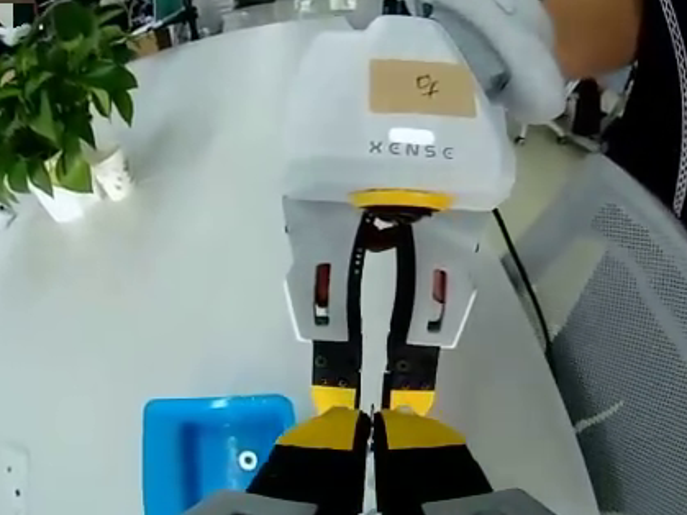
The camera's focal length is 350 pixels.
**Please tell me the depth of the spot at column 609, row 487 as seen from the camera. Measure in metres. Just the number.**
0.193

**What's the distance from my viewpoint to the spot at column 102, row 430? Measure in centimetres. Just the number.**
24.9

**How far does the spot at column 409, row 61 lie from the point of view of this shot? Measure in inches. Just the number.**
2.9

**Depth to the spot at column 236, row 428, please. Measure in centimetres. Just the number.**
25.5

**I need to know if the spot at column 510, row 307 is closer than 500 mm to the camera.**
yes

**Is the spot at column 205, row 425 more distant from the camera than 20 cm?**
yes

